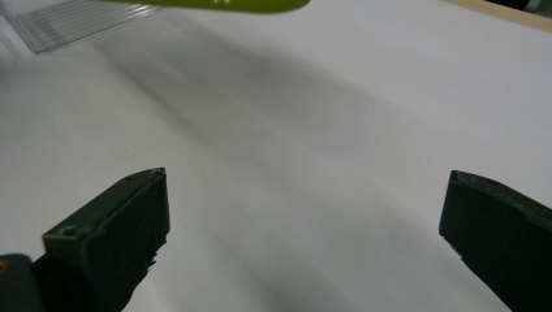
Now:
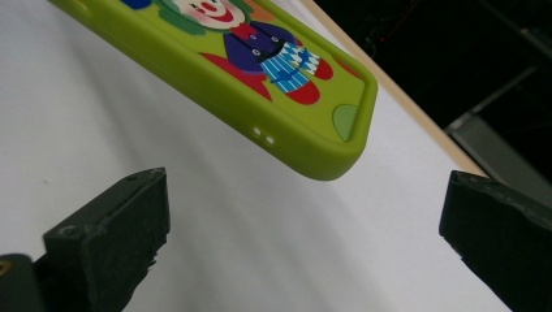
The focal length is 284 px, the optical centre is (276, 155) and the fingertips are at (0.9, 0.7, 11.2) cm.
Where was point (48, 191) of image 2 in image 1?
[127, 157]
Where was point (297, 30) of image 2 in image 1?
out of view
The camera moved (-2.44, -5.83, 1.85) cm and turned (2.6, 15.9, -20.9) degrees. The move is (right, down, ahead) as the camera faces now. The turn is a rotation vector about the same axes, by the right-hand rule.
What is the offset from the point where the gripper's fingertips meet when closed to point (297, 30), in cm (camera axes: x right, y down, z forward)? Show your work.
Same point in image 1: out of view, so can't triangulate
Estimated depth ≈ 12.7 cm
Right of the camera = (x - centre x) × depth / focal length = (297 - 276) × 12.7 / 284 = 0.9 cm
Down from the camera = (y - centre y) × depth / focal length = (30 - 155) × 12.7 / 284 = -5.6 cm
From the fingertips = (right, down, depth) - fingertips = (0.9, -5.6, 12.7) - (0.9, 0.7, 11.2) = (0.0, -6.3, 1.5) cm
If I closed now, would that point be between the fingertips? no
